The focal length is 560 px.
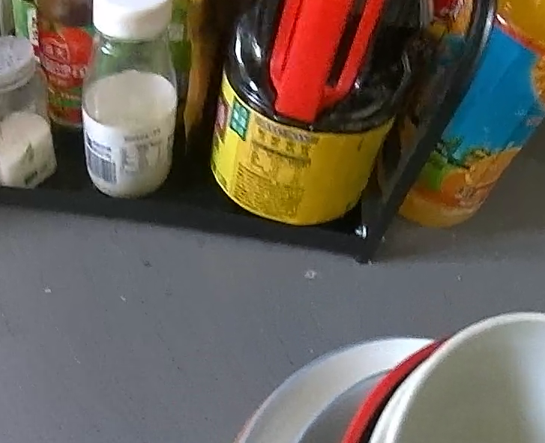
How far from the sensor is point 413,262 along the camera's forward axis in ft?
1.212

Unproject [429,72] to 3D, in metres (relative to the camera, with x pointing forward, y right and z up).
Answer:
(0.275, 0.078, 0.080)

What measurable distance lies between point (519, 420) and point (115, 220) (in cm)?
26.1

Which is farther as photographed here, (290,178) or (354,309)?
(354,309)

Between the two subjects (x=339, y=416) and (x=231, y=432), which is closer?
(x=339, y=416)

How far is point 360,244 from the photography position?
1.133ft

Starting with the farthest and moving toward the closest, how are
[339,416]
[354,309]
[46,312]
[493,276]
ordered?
[493,276]
[354,309]
[46,312]
[339,416]

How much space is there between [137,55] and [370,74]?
0.393 feet

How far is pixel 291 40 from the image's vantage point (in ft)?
0.802

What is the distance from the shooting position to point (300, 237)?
34.5 centimetres

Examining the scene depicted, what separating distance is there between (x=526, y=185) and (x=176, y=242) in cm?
29.7

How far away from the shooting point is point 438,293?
359 millimetres

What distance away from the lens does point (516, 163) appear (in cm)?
45.9

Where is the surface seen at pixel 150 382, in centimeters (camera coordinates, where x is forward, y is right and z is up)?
(28.8, -6.7, -8.5)

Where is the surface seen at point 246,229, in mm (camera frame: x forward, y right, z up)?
(343, -16, -5)

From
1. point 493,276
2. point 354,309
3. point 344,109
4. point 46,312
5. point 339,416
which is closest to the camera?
point 339,416

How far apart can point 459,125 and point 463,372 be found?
168mm

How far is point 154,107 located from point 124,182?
2.04 inches

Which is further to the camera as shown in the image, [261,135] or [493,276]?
[493,276]

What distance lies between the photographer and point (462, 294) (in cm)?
36.2

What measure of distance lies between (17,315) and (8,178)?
8.6 centimetres

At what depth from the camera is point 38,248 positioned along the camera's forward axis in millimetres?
325

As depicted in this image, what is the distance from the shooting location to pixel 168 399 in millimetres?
285
